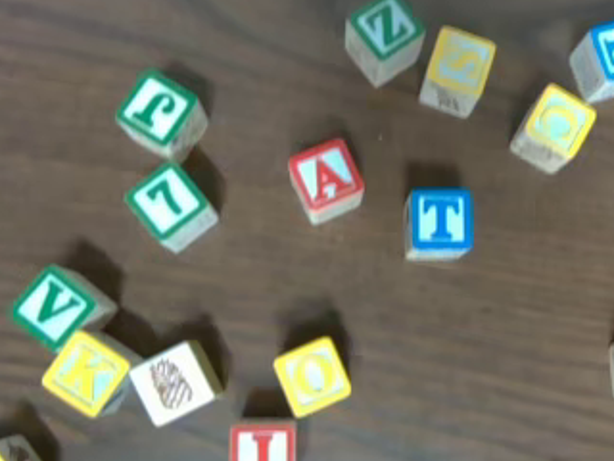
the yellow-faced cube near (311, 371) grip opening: 3.0 centimeters
